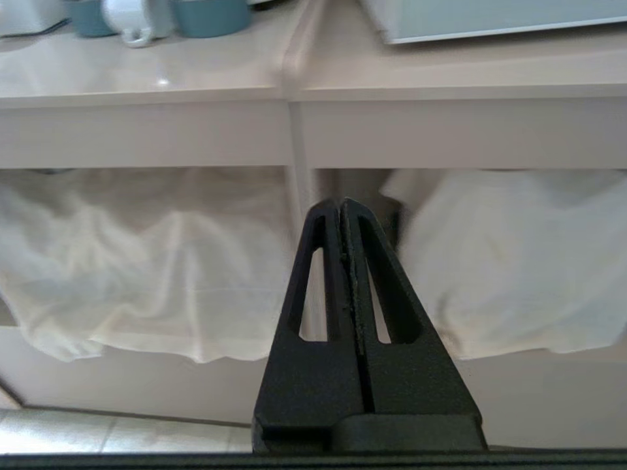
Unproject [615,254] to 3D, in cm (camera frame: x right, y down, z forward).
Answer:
(46.1, 2.9, 65.7)

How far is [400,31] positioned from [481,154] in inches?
6.58

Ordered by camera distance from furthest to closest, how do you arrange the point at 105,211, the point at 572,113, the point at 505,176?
1. the point at 105,211
2. the point at 505,176
3. the point at 572,113

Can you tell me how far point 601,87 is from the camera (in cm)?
41.5

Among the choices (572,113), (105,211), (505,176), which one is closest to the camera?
(572,113)

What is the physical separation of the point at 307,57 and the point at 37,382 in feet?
3.357

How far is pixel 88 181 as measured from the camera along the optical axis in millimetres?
841

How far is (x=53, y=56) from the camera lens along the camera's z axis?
599mm

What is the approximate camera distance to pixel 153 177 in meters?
0.837

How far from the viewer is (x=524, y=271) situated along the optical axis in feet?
2.294

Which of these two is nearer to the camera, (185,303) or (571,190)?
(571,190)

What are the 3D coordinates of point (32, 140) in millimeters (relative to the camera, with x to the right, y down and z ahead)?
(-360, -121, 534)

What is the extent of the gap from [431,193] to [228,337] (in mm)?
450

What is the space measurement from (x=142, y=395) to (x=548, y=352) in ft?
2.874

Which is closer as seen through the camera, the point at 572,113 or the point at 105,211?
the point at 572,113

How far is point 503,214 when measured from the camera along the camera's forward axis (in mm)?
656

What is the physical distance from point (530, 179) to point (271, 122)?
1.280 feet

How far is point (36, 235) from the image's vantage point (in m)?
0.833

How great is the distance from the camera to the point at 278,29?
608 mm

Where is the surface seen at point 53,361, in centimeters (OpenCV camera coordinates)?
(-58.2, 28.4, 93.5)

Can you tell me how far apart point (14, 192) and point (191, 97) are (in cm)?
62.4

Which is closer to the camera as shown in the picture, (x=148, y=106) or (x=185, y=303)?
(x=148, y=106)

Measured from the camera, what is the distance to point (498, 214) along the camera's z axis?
0.657m
